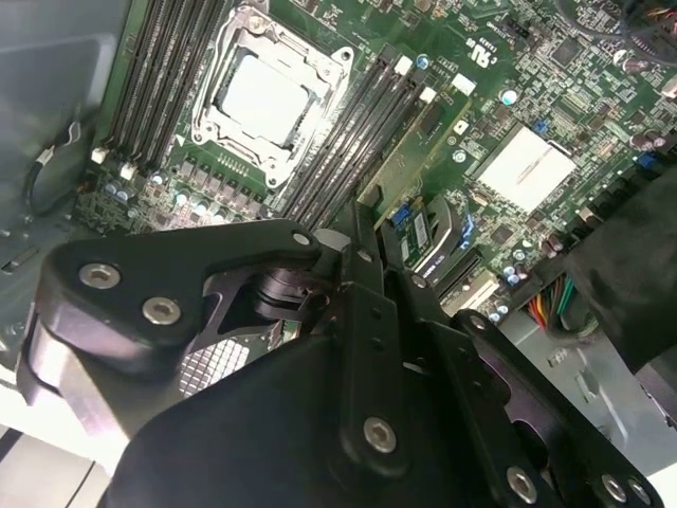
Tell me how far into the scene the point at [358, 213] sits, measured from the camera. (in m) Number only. 0.156
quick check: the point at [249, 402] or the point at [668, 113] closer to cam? point at [249, 402]
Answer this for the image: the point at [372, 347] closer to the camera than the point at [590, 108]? Yes.
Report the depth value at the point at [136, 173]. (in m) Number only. 0.279
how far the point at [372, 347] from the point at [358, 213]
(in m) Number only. 0.079
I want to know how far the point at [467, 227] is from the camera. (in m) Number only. 0.279
